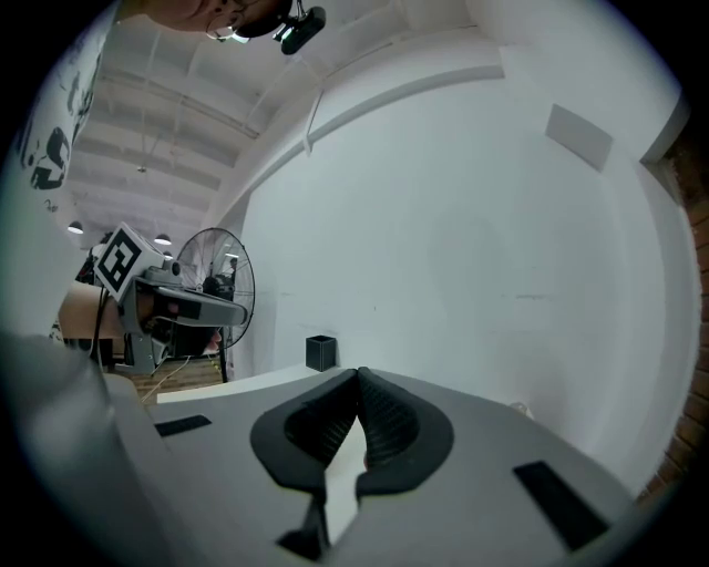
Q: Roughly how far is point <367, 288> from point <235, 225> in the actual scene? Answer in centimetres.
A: It comes to 270.4 centimetres.
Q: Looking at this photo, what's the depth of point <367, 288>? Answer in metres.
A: The depth is 0.679 metres.
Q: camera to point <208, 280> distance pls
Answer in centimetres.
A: Its depth is about 100.2 centimetres.
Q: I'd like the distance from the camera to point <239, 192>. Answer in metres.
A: It's roughly 1.914 metres from the lens.
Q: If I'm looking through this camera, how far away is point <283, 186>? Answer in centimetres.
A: 125.5 centimetres, roughly.
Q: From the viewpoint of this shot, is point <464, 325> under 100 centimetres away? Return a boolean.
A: true
